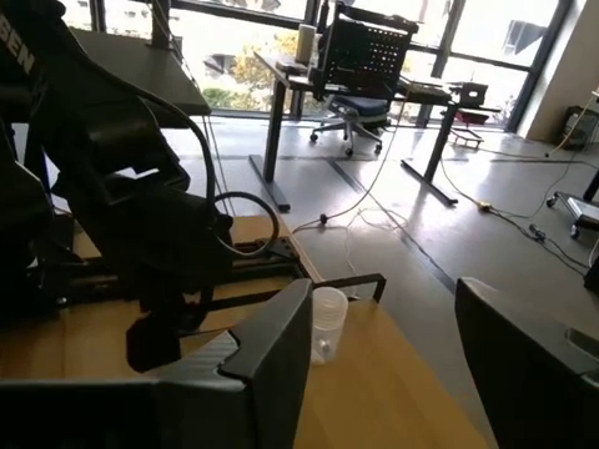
- Tell me the end-effector-frame translation to the pale bottle located at column 326, row 323. No need to be exact.
- It needs 3 cm to the left, 14 cm down and 19 cm forward.
